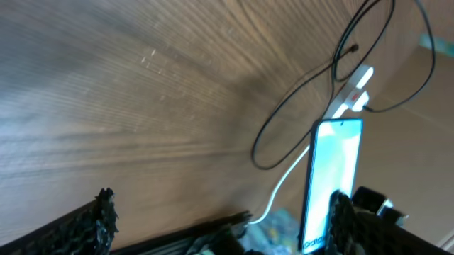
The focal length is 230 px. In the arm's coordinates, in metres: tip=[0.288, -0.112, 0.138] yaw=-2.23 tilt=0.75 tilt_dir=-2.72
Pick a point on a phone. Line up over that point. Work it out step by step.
Phone: at (336, 133)
Where the gripper would land: (103, 64)
Gap right in the image ~ 0.170 m
Gap up in the image ~ -0.084 m
Image right, in the arm's axes = (cos(yaw), sin(yaw)) = (cos(-2.23), sin(-2.23)) = (-0.612, -0.790)
Image up, in the arm's axes = (-sin(yaw), cos(yaw)) = (0.790, -0.612)
Move = gap right * image right + gap up * image up = 0.170 * (-0.612, -0.790) + (-0.084) * (0.790, -0.612) = (-0.170, -0.083) m
New position = tip + move = (0.288, -0.112) + (-0.170, -0.083) = (0.118, -0.195) m
Length of the move = sqrt((-0.170)**2 + (-0.083)**2) = 0.189 m
Already lined up (within 0.02 m)? 0.189 >= 0.02, so no
